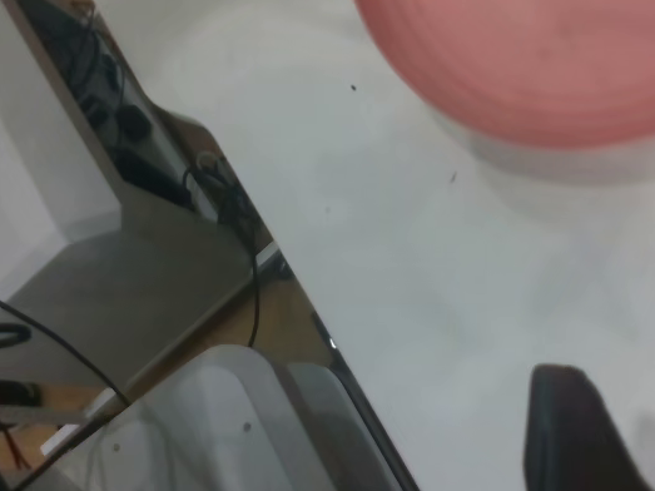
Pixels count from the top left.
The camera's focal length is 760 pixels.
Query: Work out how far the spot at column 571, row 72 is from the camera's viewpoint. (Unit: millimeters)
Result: 370 mm from the camera.
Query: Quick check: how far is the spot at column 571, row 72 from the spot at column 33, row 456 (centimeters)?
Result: I get 135.1 cm.
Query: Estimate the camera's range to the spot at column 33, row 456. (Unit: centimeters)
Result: That's 144.6 cm.
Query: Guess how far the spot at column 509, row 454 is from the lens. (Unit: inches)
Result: 14.0 in from the camera.
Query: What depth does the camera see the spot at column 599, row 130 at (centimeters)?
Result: Around 35.3 cm.
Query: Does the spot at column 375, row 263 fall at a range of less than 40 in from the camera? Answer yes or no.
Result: Yes
